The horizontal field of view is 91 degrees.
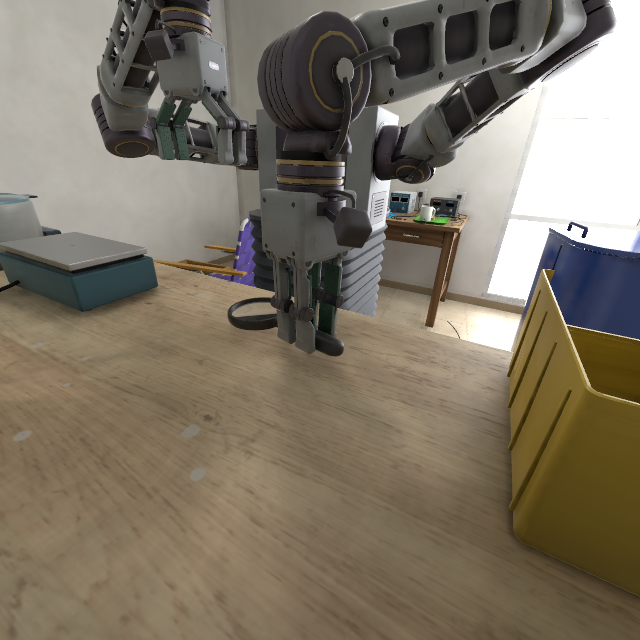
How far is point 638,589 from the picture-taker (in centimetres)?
17.8

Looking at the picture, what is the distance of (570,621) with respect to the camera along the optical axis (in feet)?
0.560

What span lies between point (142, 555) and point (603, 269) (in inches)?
58.82

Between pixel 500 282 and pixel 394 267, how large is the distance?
919 mm

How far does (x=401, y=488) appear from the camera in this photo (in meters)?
0.237

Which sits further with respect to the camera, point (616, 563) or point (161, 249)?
point (161, 249)

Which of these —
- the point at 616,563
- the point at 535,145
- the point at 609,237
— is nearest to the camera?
the point at 616,563

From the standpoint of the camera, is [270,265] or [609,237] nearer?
[270,265]

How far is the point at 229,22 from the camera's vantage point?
2890 mm

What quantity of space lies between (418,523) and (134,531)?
18.7cm

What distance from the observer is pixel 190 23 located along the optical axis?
40.1cm

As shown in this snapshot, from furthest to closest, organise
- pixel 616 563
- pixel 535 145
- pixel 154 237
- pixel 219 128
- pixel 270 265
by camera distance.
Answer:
1. pixel 154 237
2. pixel 535 145
3. pixel 270 265
4. pixel 219 128
5. pixel 616 563

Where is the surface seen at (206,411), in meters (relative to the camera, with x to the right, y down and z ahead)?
(-0.108, 0.087, 0.300)

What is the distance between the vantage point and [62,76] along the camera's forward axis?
198.4cm

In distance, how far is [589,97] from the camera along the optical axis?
80.78 inches

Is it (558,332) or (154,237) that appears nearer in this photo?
(558,332)

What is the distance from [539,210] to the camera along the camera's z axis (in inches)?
94.38

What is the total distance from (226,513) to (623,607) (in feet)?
0.787

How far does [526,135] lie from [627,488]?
2.820m

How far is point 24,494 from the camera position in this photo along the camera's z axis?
221 mm

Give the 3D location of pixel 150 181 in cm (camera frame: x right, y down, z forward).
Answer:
(-142.8, -116.6, 264.6)

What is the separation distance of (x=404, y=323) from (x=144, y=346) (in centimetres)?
222.3

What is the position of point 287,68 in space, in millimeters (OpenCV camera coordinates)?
(-23, -180, 225)
